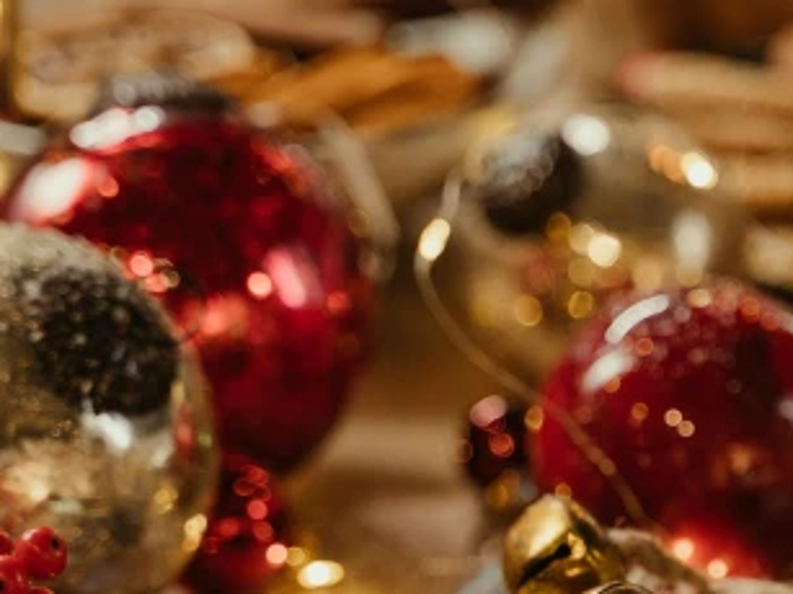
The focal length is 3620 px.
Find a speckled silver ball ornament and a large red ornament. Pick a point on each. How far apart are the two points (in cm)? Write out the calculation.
Speckled silver ball ornament: at (574, 225), depth ≈ 80.8 cm
Large red ornament: at (223, 251), depth ≈ 74.8 cm
Offset in the image plane ≈ 7.3 cm
Depth offset = 80.8 − 74.8 = 6.0 cm
Distance = √(offset in the image plane² + depth offset²) = √(7.3² + 6.0²) = 9.4 cm
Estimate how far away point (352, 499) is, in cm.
80.1
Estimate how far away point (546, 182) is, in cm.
80.4
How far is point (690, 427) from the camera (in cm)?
70.8
